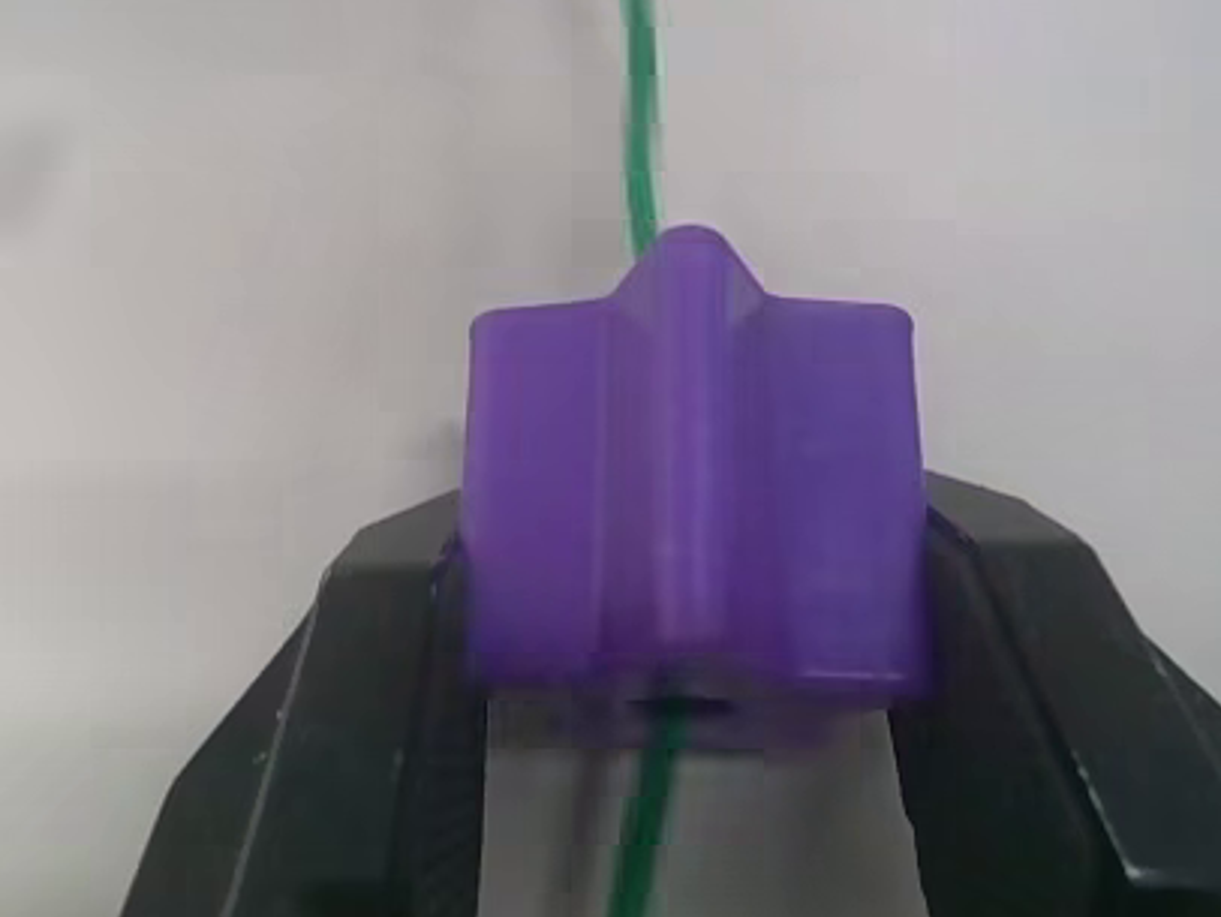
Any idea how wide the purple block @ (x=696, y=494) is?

I'd estimate 3.1 cm.

